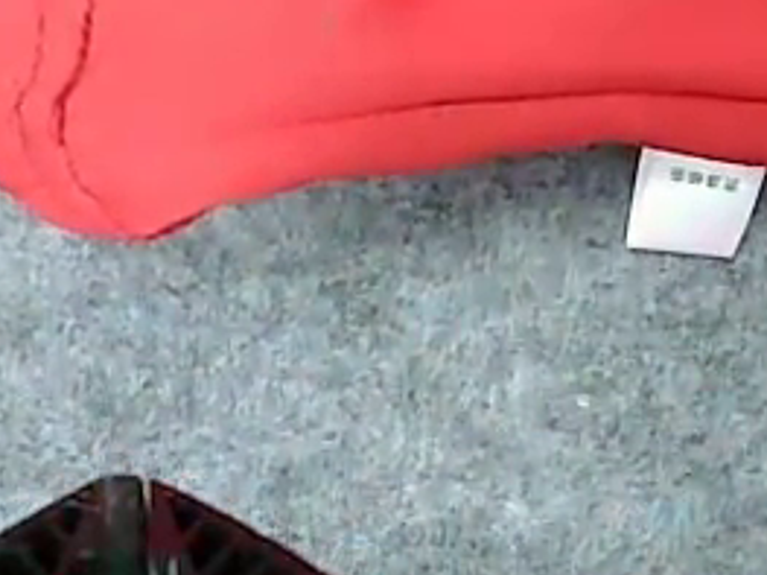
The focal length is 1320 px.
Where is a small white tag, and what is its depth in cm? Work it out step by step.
Pixel: (695, 199)
Endpoints: (630, 197), (751, 218)
Size in pixels = √((751 − 630)² + (218 − 197)²) = 123 px
True size ≈ 1.7 cm
Depth = focal length × true size ÷ size in pixels = 1320 × 1.7 ÷ 123 = 18.2 cm
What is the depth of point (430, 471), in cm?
19.3
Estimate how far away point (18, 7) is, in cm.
16.5
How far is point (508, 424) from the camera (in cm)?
19.1
